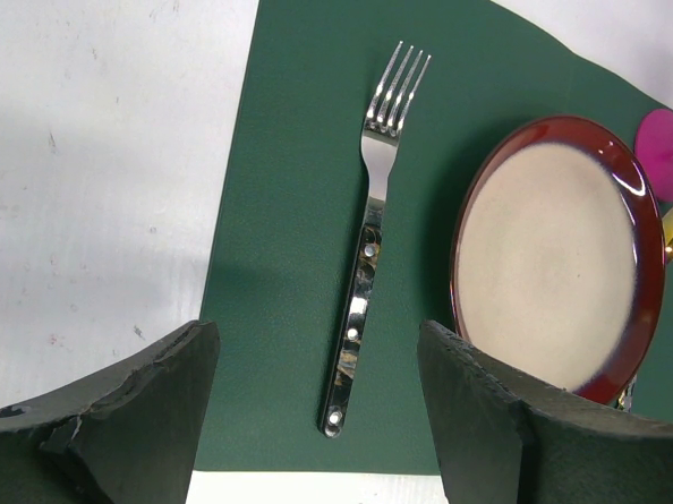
distance, fingertips to the fork at (383, 118) - 151 mm
